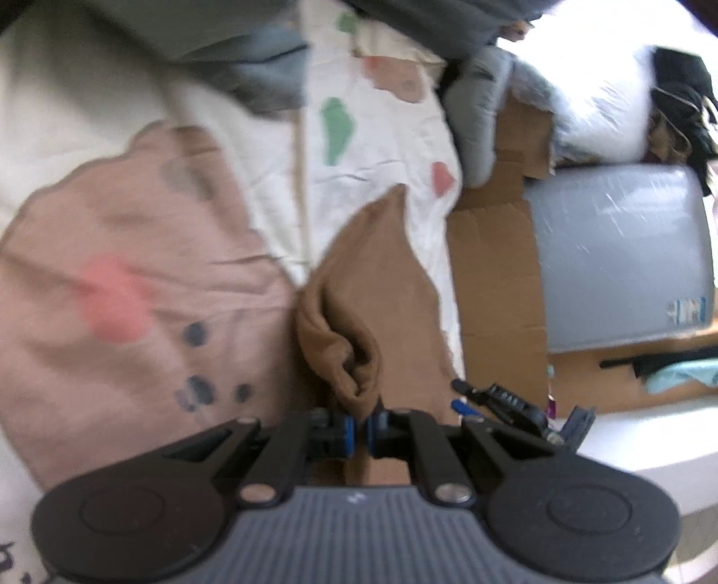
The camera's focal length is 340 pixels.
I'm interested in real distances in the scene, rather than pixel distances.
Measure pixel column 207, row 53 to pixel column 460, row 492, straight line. 20.4 centimeters
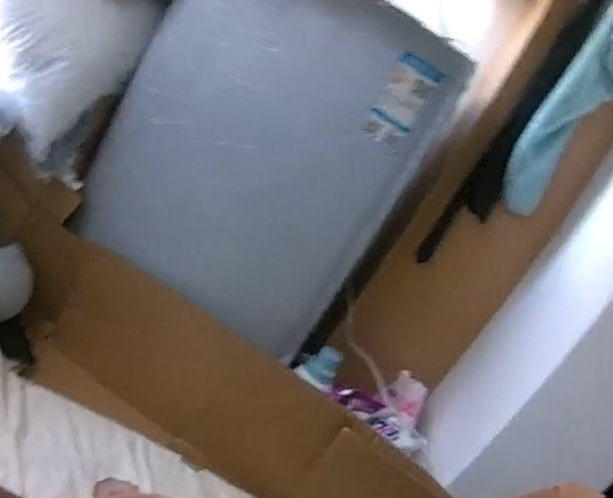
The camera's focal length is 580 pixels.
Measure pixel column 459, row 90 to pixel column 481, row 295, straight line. 43.8 centimeters
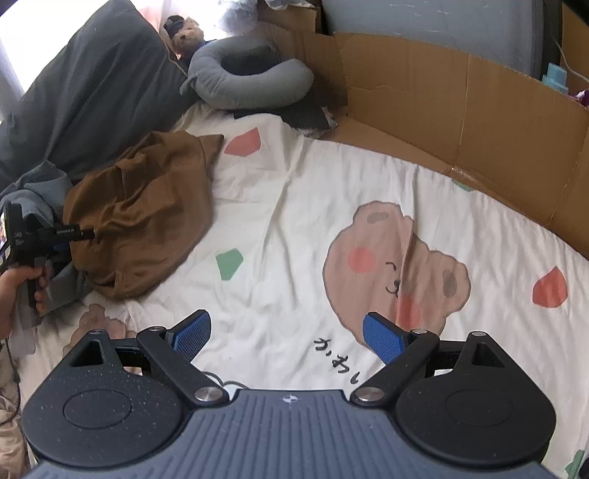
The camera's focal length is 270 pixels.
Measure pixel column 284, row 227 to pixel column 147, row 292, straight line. 23.3 centimeters
